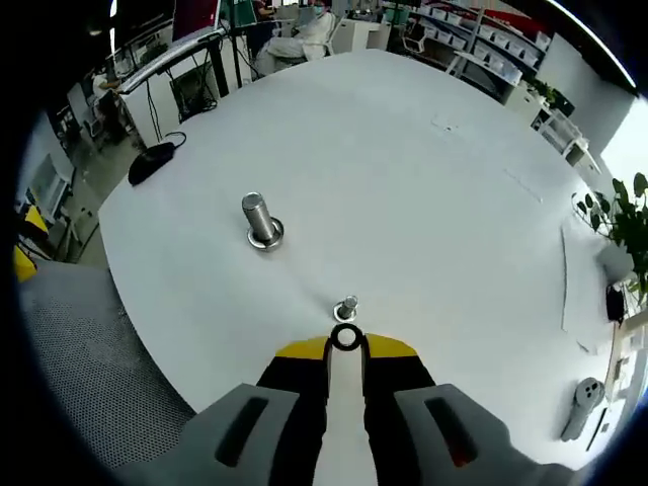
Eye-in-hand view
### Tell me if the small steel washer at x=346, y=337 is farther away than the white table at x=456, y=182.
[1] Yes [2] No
[2] No

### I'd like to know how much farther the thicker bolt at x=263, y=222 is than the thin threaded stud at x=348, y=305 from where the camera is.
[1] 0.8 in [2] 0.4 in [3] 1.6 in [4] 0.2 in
[3] 1.6 in

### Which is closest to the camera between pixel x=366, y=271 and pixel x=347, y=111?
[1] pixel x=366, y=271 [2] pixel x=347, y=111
[1] pixel x=366, y=271

